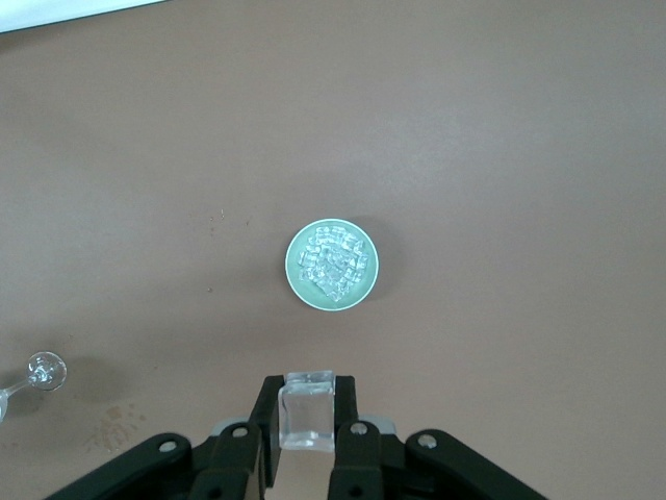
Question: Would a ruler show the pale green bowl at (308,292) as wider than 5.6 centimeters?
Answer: yep

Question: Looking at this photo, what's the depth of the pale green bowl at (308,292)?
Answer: 61 centimeters

